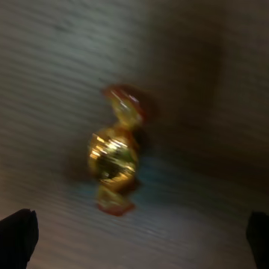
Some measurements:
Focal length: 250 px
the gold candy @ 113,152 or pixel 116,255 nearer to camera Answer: The gold candy @ 113,152
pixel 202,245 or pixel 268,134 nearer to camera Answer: Pixel 268,134
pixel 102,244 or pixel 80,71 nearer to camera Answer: Pixel 80,71
